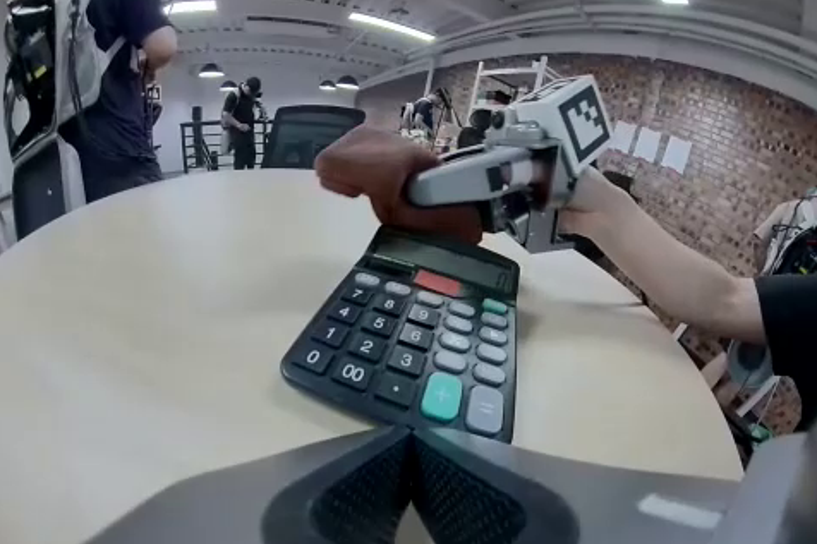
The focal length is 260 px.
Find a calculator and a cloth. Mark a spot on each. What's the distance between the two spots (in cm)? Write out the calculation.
Calculator: at (419, 342), depth ≈ 14.7 cm
Cloth: at (371, 174), depth ≈ 16.6 cm
Difference in the image plane ≈ 11.6 cm
Depth difference = 16.6 − 14.7 = 1.9 cm
Total distance = √(difference in the image plane² + depth difference²) = √(11.6² + 1.9²) = 11.8 cm
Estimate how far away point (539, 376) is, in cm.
16.5
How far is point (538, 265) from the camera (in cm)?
34.8
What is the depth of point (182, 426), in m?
0.10
